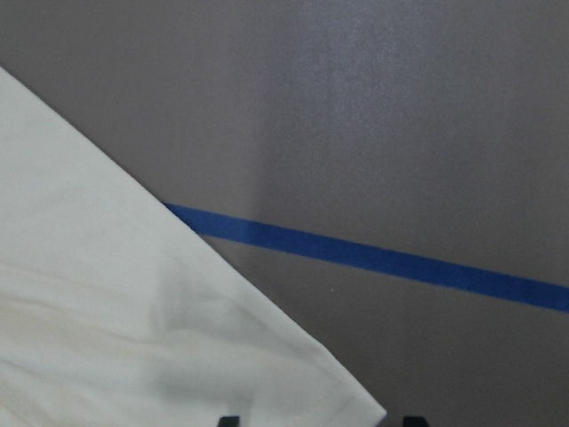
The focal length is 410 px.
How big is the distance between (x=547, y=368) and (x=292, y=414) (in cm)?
10.4

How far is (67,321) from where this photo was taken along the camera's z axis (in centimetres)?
17.0

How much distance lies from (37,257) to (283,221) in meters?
0.106

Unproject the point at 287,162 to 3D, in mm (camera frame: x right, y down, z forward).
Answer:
(1, -22, 180)

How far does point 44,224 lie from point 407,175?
0.159 m

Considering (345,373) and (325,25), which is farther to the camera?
(325,25)

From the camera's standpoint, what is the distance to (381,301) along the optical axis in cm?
17.0

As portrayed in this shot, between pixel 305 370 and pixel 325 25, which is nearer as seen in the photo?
pixel 305 370

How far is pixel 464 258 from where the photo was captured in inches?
6.74

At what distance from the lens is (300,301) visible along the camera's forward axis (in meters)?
0.171

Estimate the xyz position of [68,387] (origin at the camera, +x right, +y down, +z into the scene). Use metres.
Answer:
(-0.088, 0.071, 0.166)

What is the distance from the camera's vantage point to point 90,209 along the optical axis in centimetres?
17.8

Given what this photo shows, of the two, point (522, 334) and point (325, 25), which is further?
point (325, 25)

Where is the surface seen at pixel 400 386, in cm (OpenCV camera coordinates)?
(4.6, 7.0, 16.5)

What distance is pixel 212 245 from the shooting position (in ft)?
0.576

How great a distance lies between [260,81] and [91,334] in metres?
0.130

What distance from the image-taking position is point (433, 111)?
0.593 feet

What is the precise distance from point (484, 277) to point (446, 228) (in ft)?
0.082

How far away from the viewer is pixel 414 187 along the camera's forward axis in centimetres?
17.6

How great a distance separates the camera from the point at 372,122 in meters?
0.181

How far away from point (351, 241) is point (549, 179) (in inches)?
3.49
